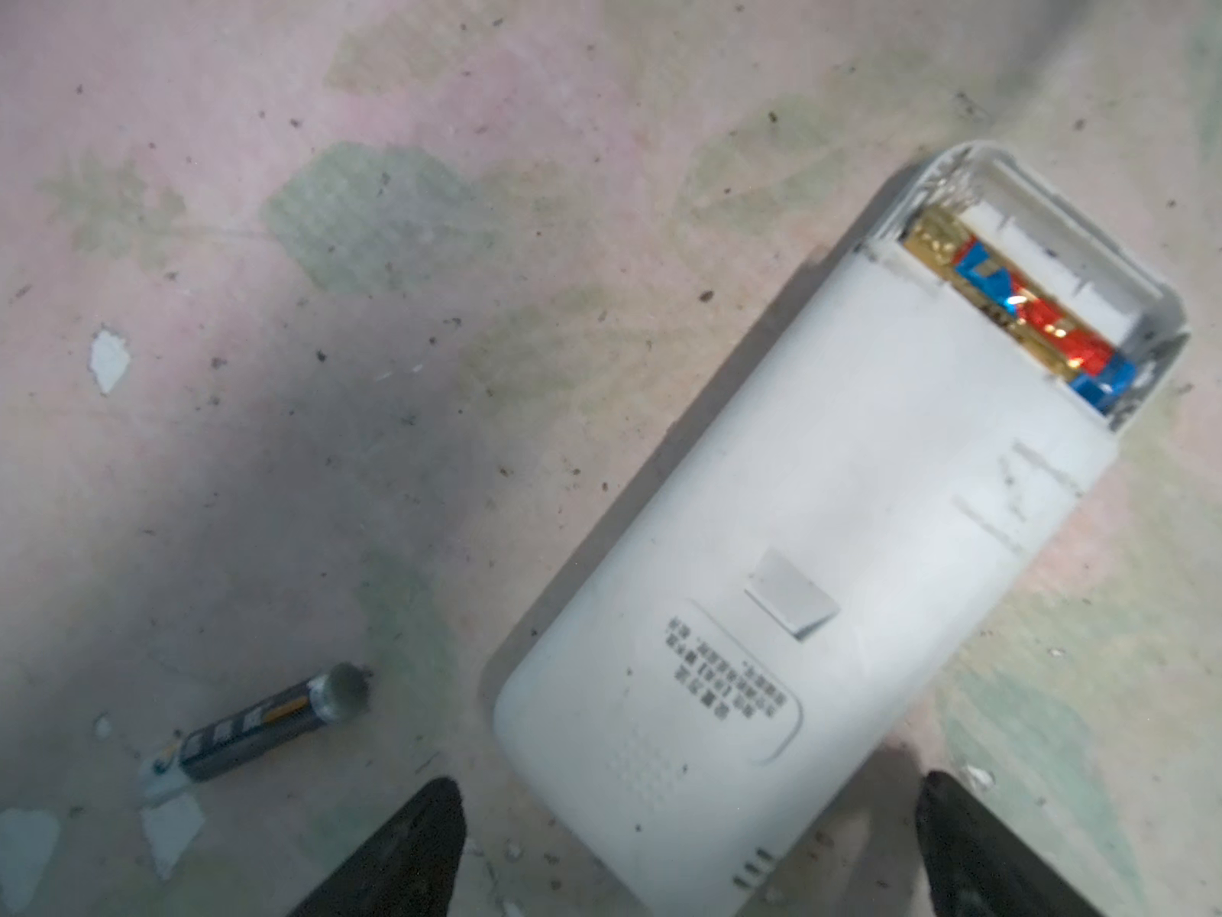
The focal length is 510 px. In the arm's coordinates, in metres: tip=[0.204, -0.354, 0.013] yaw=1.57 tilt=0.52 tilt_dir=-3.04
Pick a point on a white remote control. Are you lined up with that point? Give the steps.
White remote control: pixel (795, 557)
Going straight down, the gripper lands at: (678, 799)
Error right in the picture ≈ 0.020 m
Error up in the picture ≈ 0.041 m
Picture right, in the arm's axes = (cos(yaw), sin(yaw)) = (cos(1.57), sin(1.57)) = (0.001, 1.000)
Picture up, in the arm's axes = (-sin(yaw), cos(yaw)) = (-1.000, 0.001)
Move = error right × picture right + error up × picture up = 0.020 × (0.001, 1.000) + 0.041 × (-1.000, 0.001) = (-0.041, 0.020) m
Goal = tip + move = (0.204, -0.354) + (-0.041, 0.020) = (0.163, -0.334) m
Distance to move = √((-0.041)² + 0.020²) = 0.046 m
Lined up (within 0.02 m)? 0.046 ≥ 0.02, so no
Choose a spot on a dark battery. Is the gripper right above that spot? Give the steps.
Dark battery: pixel (272, 726)
Going straight down, the gripper lands at: (678, 799)
Error right in the picture ≈ -0.077 m
Error up in the picture ≈ 0.011 m
Picture right, in the arm's axes = (cos(yaw), sin(yaw)) = (cos(1.57), sin(1.57)) = (0.001, 1.000)
Picture up, in the arm's axes = (-sin(yaw), cos(yaw)) = (-1.000, 0.001)
Move = error right × picture right + error up × picture up = -0.077 × (0.001, 1.000) + 0.011 × (-1.000, 0.001) = (-0.011, -0.077) m
Goal = tip + move = (0.204, -0.354) + (-0.011, -0.077) = (0.193, -0.431) m
Distance to move = √((-0.011)² + (-0.077)²) = 0.078 m
Lined up (within 0.02 m)? 0.078 ≥ 0.02, so no
